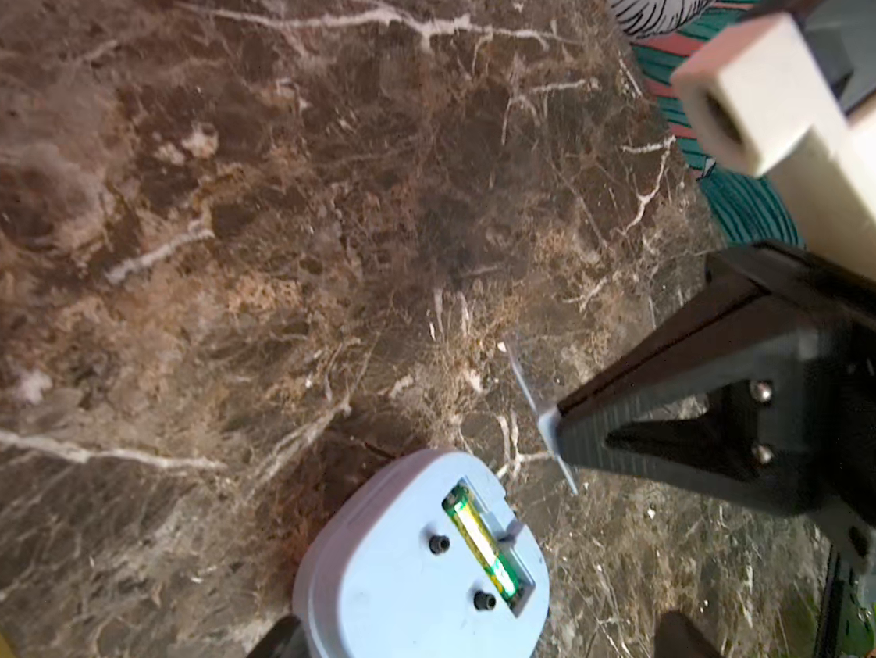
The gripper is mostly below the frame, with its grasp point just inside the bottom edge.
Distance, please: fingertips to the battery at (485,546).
Approximately 12.1cm
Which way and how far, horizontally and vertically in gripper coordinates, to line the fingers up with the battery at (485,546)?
Right: 0.3cm / down: 7.7cm
